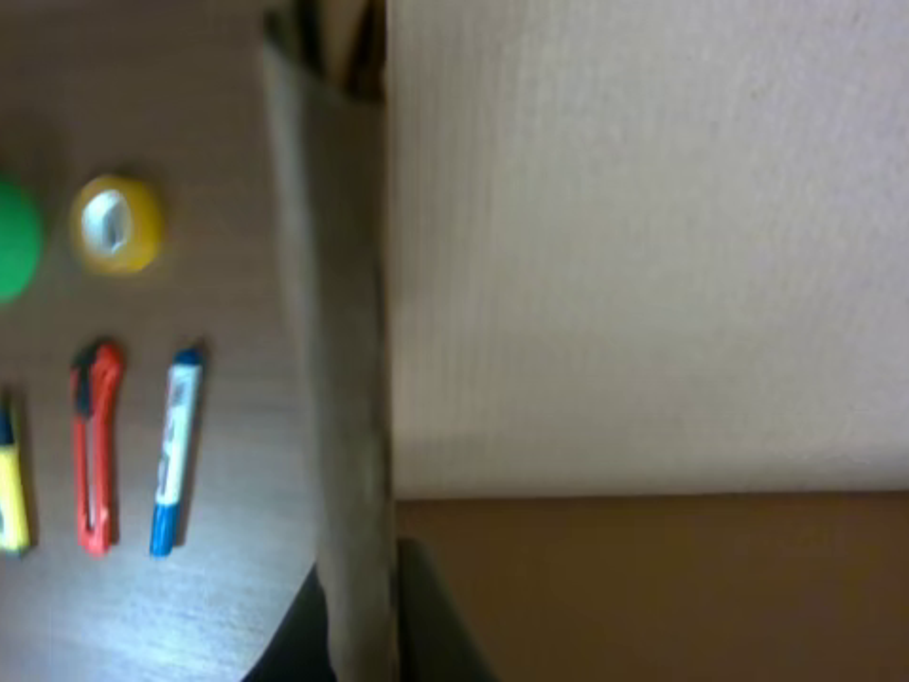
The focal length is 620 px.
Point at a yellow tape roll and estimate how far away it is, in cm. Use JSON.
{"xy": [116, 209], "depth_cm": 38.4}
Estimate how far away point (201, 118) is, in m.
0.376
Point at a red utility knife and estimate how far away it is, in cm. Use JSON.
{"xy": [95, 372], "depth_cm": 40.8}
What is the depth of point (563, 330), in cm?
15.7
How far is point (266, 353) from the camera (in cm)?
37.4
